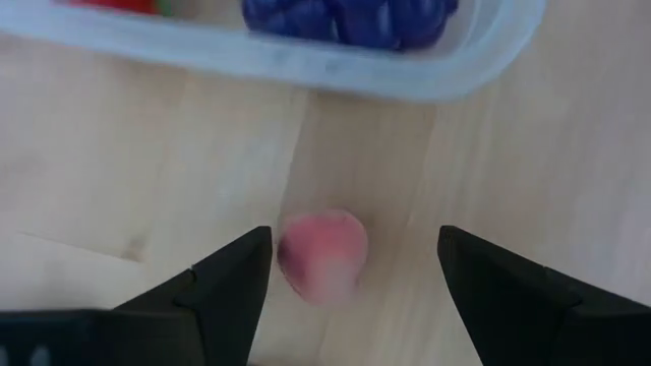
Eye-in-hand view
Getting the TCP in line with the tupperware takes 1.5cm to the left and 5.6cm up.
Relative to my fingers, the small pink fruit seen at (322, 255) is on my left.
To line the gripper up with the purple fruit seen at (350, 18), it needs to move 0.5cm to the left.
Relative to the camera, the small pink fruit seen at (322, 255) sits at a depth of 10.7cm.
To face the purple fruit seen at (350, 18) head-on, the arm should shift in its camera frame up.
